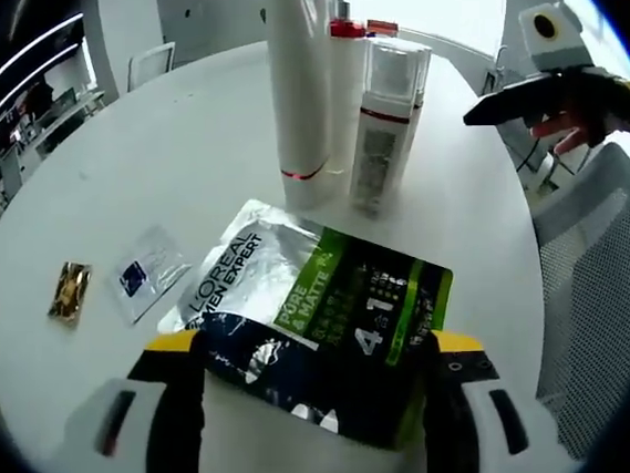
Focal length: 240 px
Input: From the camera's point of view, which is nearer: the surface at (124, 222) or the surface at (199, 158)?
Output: The surface at (124, 222), I think.
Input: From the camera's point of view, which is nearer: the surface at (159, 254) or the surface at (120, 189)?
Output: The surface at (159, 254), I think.
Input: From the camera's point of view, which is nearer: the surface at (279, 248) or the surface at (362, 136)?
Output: The surface at (362, 136), I think.
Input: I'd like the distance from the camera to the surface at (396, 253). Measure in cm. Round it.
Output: Roughly 15 centimetres.
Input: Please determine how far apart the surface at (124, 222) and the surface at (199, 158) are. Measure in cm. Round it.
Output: I'd say 11 centimetres.
